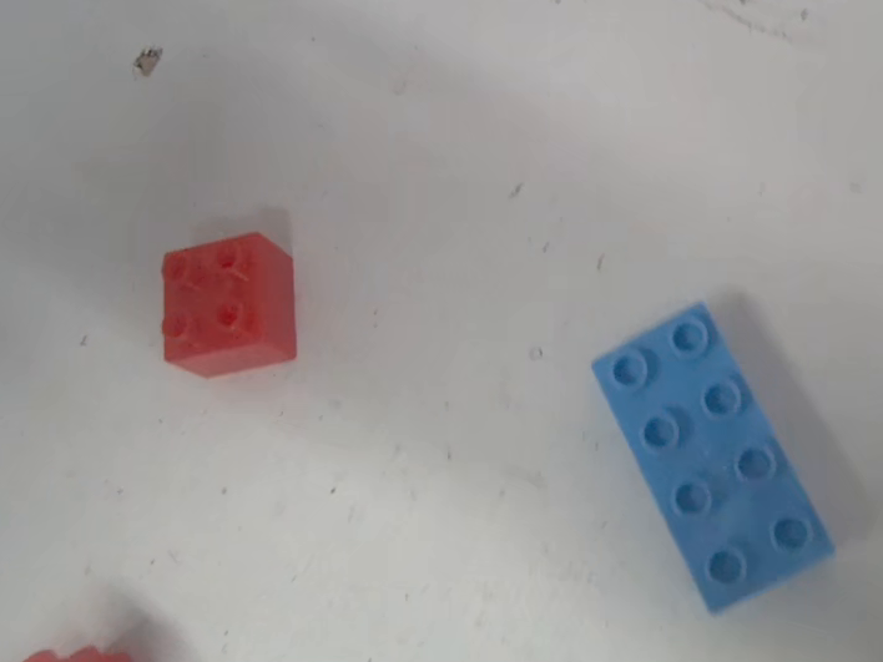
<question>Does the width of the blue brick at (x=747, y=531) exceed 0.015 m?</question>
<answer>yes</answer>
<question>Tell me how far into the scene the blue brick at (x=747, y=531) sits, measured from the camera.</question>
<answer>Looks like 19.0 cm.</answer>
